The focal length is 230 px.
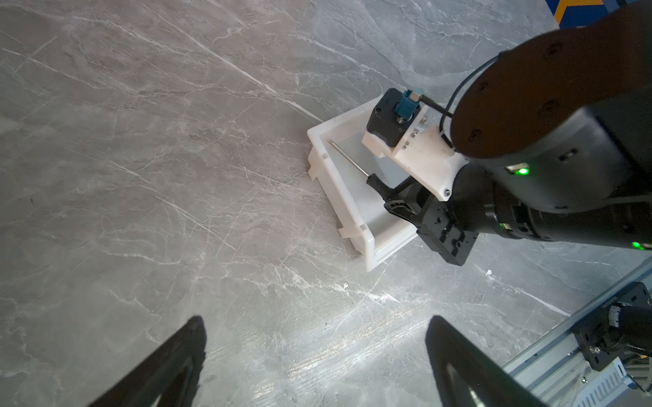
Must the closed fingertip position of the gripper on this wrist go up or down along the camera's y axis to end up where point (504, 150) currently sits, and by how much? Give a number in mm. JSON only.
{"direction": "up", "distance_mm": 71}

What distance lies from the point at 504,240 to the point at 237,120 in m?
0.466

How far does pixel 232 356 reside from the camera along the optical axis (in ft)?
0.897

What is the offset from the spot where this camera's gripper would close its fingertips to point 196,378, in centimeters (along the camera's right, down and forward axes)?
(-4.8, 1.3, -0.9)

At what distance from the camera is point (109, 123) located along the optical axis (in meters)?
0.296

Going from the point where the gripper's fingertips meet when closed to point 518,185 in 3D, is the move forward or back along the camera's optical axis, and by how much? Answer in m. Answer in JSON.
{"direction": "forward", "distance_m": 0.018}

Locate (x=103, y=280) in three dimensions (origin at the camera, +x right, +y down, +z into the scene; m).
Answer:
(-0.251, 0.087, 0.262)

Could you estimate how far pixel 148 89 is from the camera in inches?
12.37

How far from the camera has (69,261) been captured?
0.259m

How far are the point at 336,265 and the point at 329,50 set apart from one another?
0.330m

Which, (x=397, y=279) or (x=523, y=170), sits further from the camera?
(x=397, y=279)

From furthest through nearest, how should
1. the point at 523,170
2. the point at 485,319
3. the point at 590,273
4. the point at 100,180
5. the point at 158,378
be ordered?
1. the point at 590,273
2. the point at 485,319
3. the point at 100,180
4. the point at 523,170
5. the point at 158,378

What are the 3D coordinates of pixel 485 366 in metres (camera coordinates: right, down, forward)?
(0.050, 0.047, 0.069)

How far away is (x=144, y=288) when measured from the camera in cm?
26.9

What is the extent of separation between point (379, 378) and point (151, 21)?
22.45 inches

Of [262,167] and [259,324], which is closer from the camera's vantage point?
[259,324]

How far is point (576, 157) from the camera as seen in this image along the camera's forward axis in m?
0.090

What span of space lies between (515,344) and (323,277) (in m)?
0.318

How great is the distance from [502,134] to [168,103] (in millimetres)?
376

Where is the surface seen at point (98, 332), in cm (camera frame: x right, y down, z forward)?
(-24.7, 13.7, 25.2)

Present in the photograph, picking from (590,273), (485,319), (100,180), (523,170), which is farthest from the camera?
(590,273)

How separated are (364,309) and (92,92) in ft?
1.485

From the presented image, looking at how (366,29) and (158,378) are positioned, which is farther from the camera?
(366,29)

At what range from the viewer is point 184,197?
0.296 meters

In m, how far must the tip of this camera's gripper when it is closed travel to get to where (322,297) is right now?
0.224

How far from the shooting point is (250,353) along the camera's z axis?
0.278m

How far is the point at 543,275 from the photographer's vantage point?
38.6 centimetres
